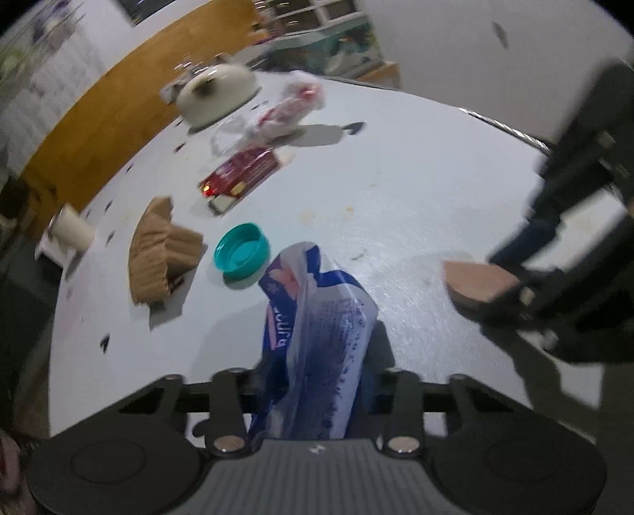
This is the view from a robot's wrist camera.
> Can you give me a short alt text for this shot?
A black gripper reaches over a worn white table scattered with wrappers and other small litter.
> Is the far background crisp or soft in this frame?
Soft and a bit blurry
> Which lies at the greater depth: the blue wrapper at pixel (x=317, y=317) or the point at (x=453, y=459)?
blue wrapper at pixel (x=317, y=317)
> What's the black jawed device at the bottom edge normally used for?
Gripping and picking up objects
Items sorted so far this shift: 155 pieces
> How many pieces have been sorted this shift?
155 pieces have been sorted so far this shift.
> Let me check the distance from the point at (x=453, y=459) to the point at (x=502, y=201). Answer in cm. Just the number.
20.1
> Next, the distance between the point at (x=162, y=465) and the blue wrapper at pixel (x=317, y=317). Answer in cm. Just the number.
8.9
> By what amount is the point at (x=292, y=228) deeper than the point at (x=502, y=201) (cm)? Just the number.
6.9
